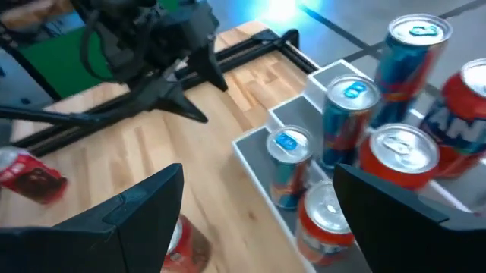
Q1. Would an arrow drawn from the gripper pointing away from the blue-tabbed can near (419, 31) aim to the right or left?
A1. left

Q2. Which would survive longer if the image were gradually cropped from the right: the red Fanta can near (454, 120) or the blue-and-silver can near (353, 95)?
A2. the blue-and-silver can

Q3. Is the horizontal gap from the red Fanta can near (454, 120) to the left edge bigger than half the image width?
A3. yes

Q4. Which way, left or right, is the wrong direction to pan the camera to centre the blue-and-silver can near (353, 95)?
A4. left

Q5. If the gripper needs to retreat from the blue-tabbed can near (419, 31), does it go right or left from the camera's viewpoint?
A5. left

